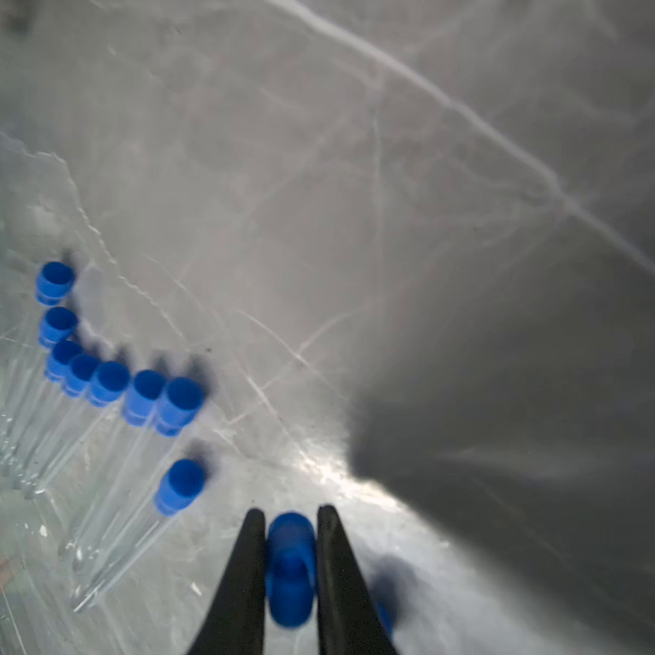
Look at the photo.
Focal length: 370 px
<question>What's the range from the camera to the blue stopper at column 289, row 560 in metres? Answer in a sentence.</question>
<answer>The camera's distance to the blue stopper at column 289, row 560 comes out to 0.084 m.</answer>
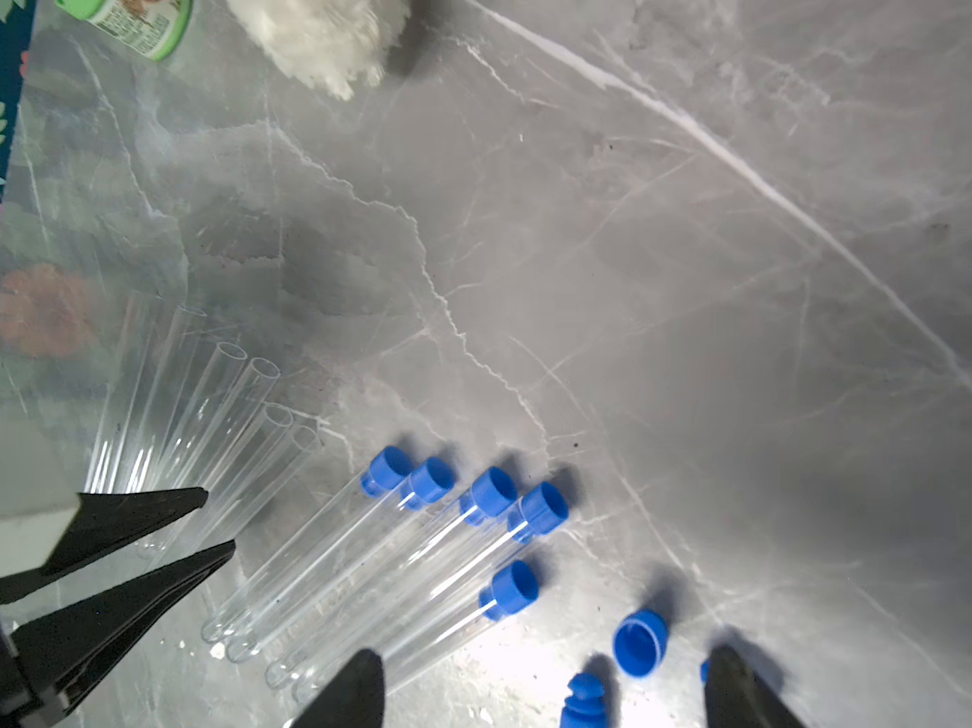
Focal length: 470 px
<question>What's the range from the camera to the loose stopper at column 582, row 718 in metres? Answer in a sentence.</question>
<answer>The camera's distance to the loose stopper at column 582, row 718 comes out to 0.152 m.</answer>
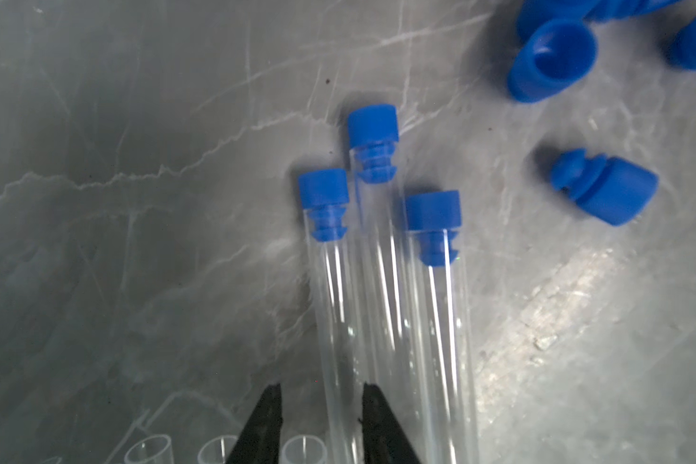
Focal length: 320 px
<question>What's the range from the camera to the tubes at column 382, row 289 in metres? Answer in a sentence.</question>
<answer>The camera's distance to the tubes at column 382, row 289 comes out to 0.106 m.</answer>
